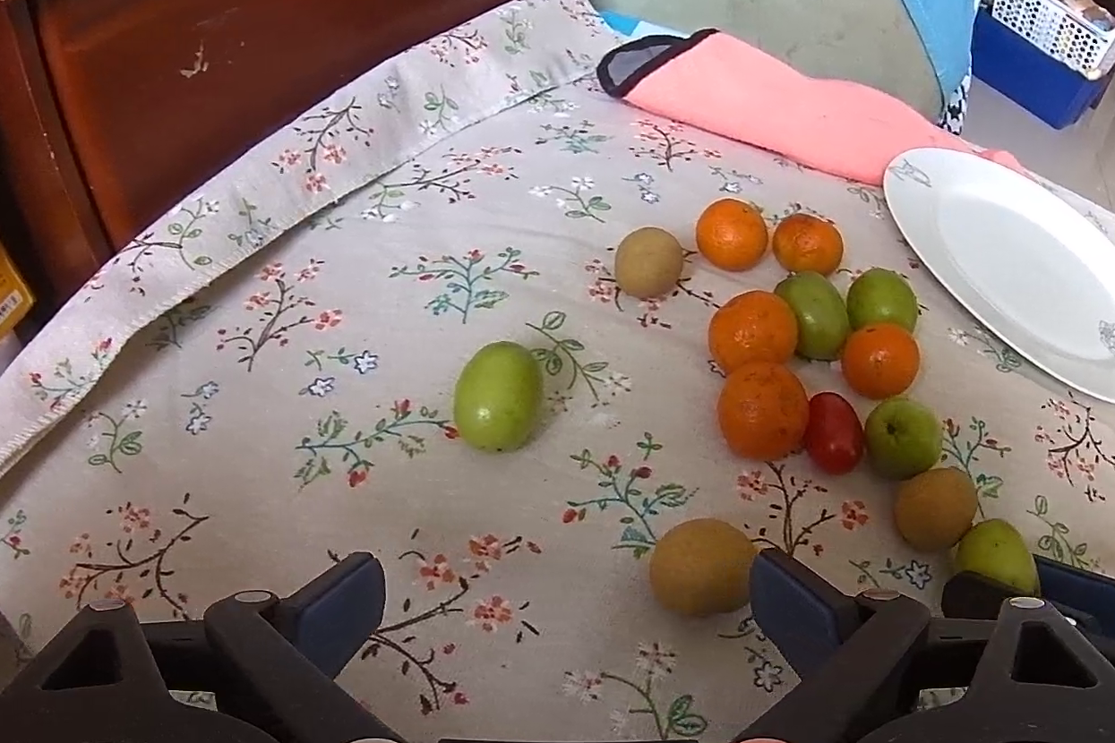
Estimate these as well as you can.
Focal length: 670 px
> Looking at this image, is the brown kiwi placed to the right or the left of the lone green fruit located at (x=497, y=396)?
right
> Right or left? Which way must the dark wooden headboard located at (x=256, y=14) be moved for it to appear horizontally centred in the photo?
right
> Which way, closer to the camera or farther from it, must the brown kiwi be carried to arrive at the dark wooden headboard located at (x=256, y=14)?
farther
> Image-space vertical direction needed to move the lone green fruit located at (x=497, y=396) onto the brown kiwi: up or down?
down
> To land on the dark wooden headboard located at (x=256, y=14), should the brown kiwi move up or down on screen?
up
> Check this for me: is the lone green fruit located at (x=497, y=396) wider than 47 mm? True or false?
false
